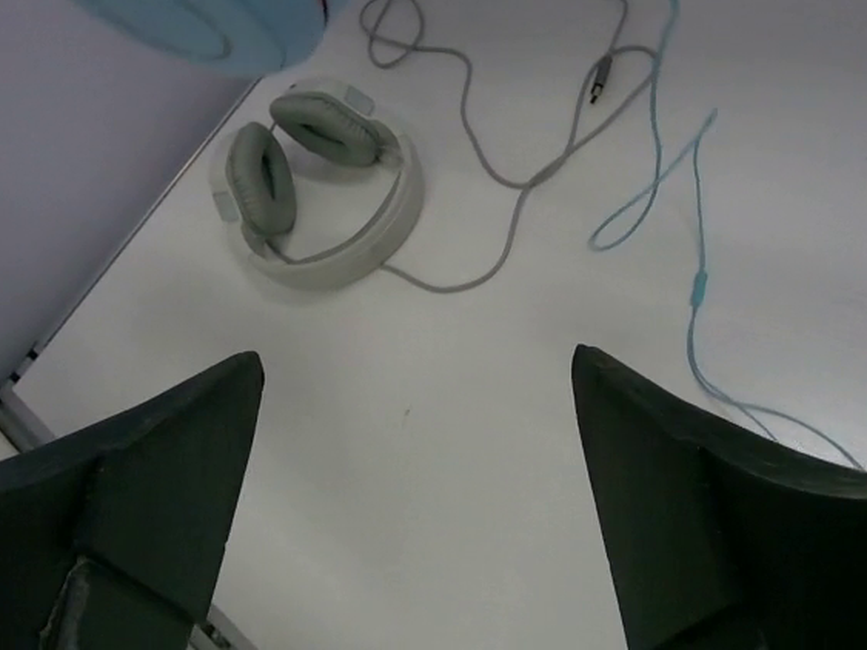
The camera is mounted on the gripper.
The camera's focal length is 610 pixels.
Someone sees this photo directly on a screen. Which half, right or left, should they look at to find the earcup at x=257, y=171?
left

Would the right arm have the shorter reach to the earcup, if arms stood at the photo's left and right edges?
no

